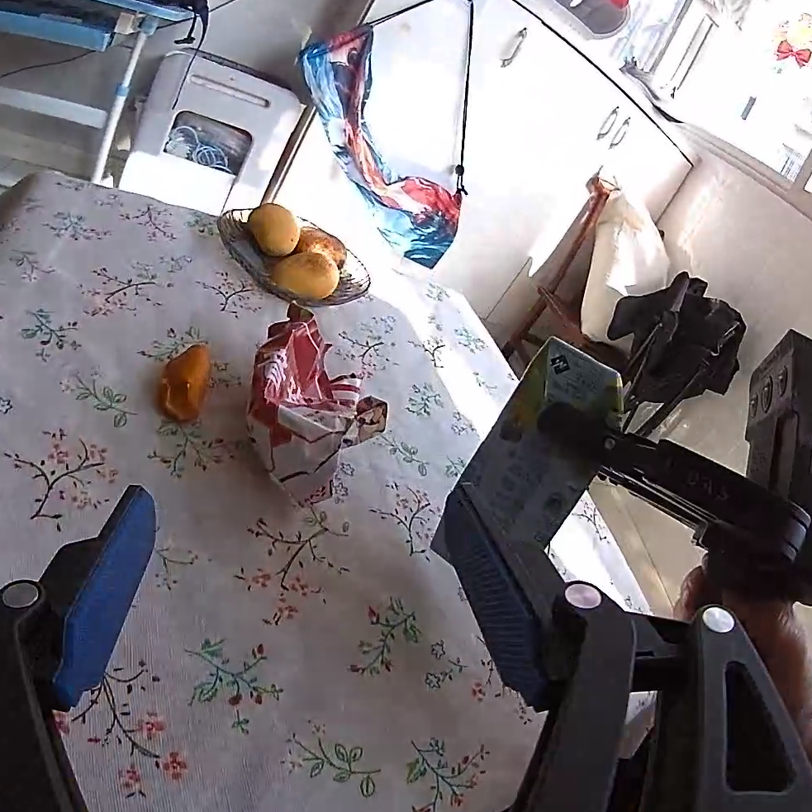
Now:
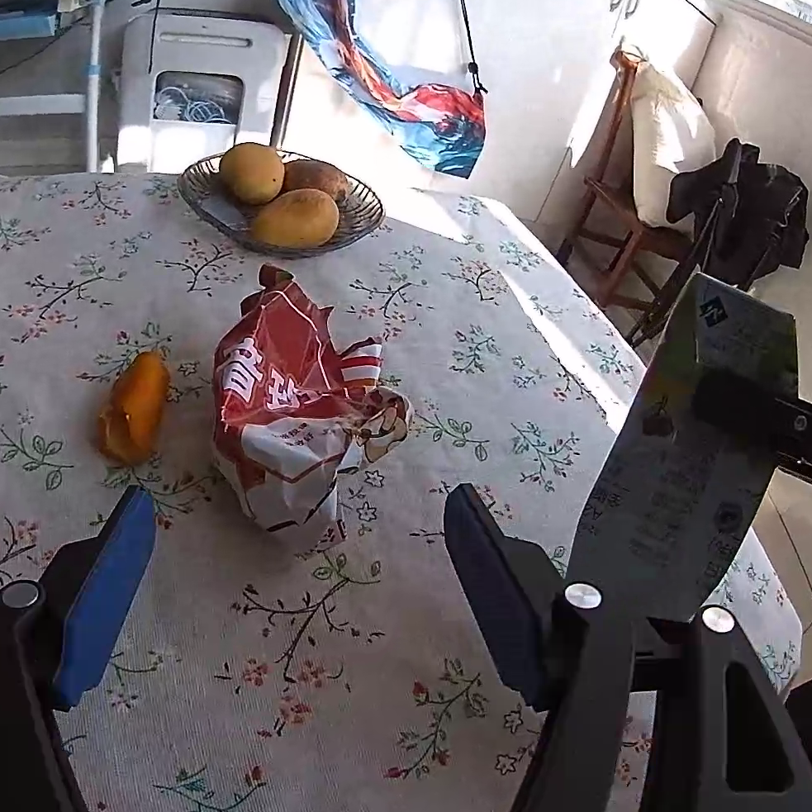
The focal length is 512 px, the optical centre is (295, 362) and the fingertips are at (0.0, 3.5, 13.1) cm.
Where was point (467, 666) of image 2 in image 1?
[405, 604]
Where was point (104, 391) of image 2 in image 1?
[159, 368]
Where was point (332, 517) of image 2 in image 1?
[330, 476]
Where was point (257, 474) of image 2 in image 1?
[284, 436]
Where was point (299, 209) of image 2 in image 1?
[310, 267]
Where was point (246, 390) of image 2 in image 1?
[277, 383]
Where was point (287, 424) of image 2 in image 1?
[304, 410]
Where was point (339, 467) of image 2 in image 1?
[342, 439]
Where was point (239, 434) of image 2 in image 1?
[276, 407]
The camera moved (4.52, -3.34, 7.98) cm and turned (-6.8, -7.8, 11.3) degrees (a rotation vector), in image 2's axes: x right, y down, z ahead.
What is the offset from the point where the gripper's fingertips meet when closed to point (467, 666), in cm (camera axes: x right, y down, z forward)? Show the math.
Match in image 1: (405, 604)
Lens distortion: too large to triangulate
Estimated depth ≈ 15.9 cm
Right of the camera ≈ 6.4 cm
Down from the camera ≈ 11.4 cm
Offset = (right, down, depth) - fingertips = (6.4, 11.4, 15.9) - (0.0, 3.5, 13.1) = (6.4, 7.9, 2.8) cm
Between the fingers? no
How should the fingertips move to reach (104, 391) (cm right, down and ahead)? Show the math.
Match in image 1: (159, 368)
Lens distortion: small
Without the rotation = (159, 368) rotated by (6.8, 7.8, -11.3) degrees = (229, 327)
Shift in x = 229 - 104 = 125 px
Pixels from centre = 229 - 295 = -66 px
Depth = (focal length * move right - pixels from centre * move ahead) / shift = (512 * 4.52 - (-66) * 7.98) / 125 = (2314.24 - (-526.68)) / 125 = 2840.92 / 125 = 22.7 cm
Right of the camera ≈ -8.9 cm
Down from the camera ≈ 1.4 cm
Offset = (right, down, depth) - fingertips = (-8.9, 1.4, 22.7) - (0.0, 3.5, 13.1) = (-8.9, -2.1, 9.6) cm
Between the fingers? no
